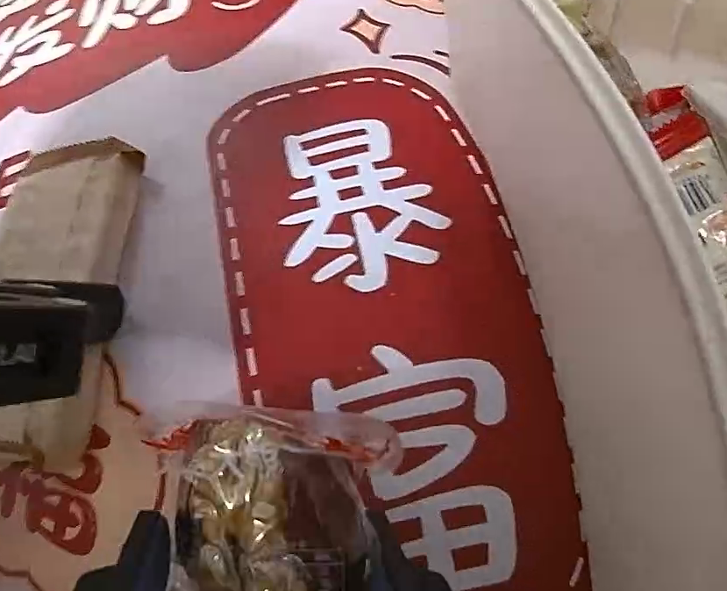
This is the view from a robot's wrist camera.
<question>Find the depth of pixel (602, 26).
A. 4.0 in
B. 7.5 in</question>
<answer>B</answer>
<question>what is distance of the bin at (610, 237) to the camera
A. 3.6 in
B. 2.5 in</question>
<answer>A</answer>
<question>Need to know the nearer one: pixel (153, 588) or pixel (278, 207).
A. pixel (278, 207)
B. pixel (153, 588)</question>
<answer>B</answer>
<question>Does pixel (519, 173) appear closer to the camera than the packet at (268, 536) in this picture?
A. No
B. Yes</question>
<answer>A</answer>
